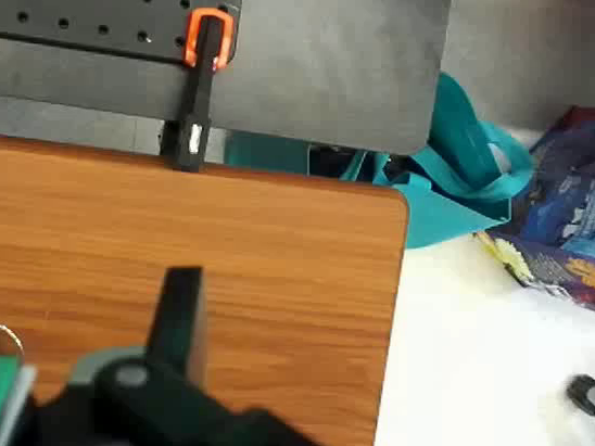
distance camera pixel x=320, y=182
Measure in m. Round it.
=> ~0.55 meters.
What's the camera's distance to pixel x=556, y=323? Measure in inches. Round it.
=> ~56 inches.
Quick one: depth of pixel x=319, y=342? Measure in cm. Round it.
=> ~56 centimeters.
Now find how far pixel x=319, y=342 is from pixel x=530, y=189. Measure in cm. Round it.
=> ~75 centimeters.
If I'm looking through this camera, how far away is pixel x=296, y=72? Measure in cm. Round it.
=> ~54 centimeters.
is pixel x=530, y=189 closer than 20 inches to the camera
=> No.
